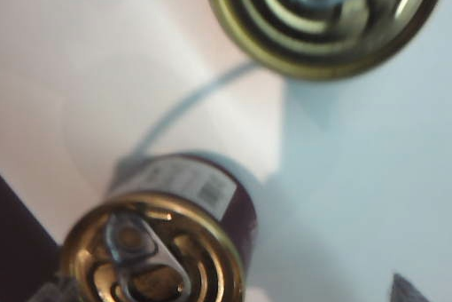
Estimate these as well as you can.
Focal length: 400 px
What lateral offset do the fingertips have to make up to be aligned with the can at (317, 7), in mm?

Right: 19 millimetres.

In the image, to point at the can at (317, 7), up or down for the end effector?
1) up 2) down

1

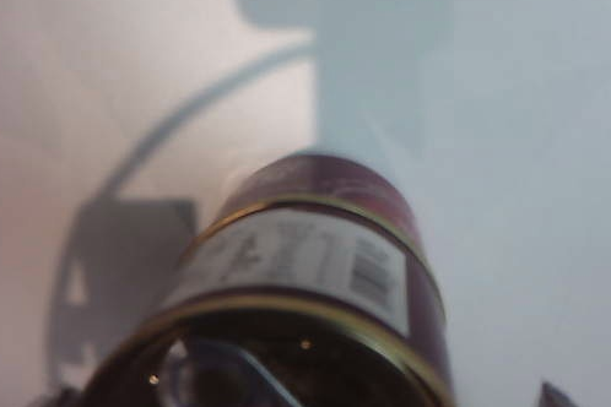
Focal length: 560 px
In the image, to point at the can at (291, 354), up or down for the end effector?
1) down 2) up

2

